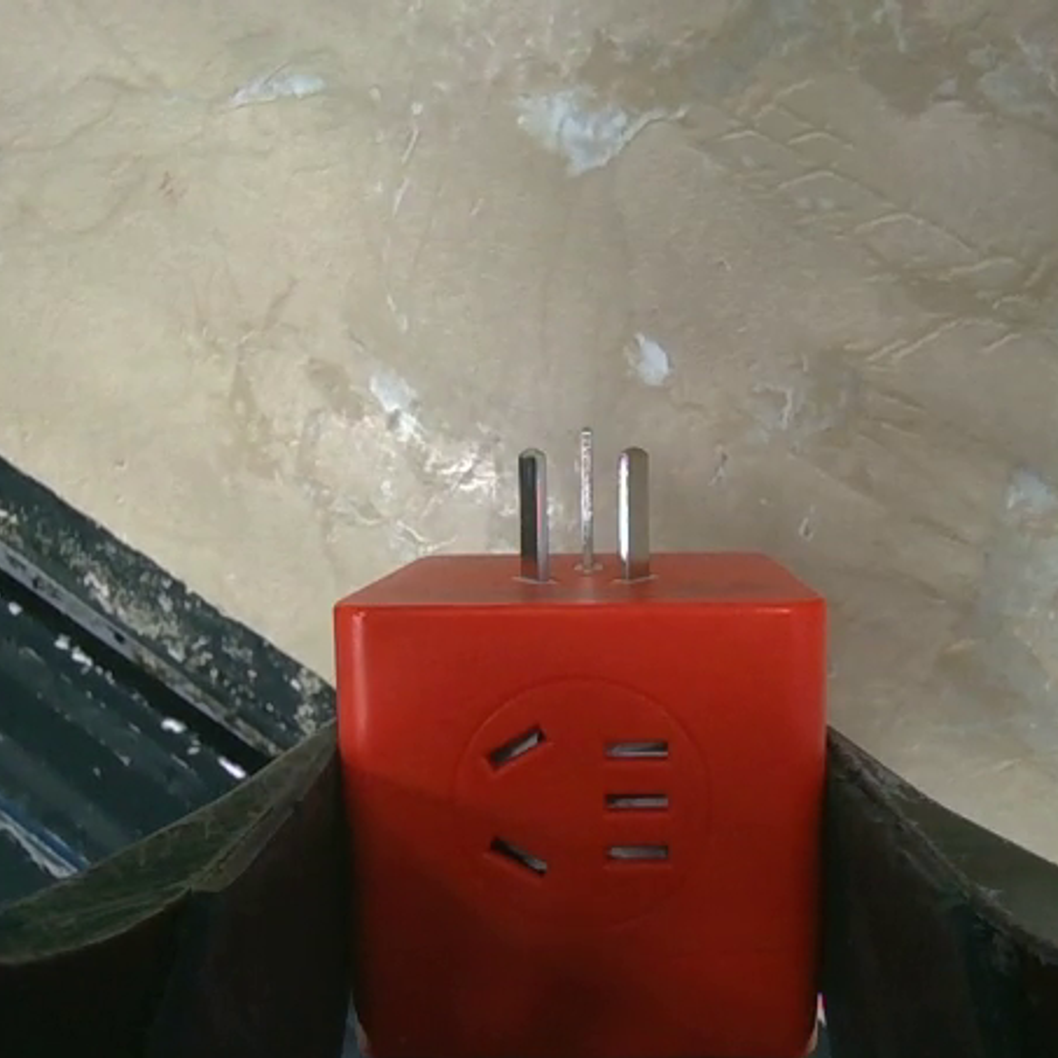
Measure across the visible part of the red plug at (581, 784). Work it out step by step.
Actual size ≈ 5.7 cm
Endpoints: (346, 784), (823, 784)
Size in pixels = 823 - 346 = 477 px
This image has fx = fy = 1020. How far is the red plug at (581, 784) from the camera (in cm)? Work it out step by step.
Depth = focal length * actual size / size in pixels = 1020 * 5.7 / 477 = 12.2 cm
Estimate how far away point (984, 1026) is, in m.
0.076
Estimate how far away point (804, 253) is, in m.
0.191
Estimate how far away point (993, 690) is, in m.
0.199
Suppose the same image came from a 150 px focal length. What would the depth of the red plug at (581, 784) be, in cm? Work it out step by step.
Depth = focal length * actual size / size in pixels = 150 * 5.7 / 477 = 1.8 cm
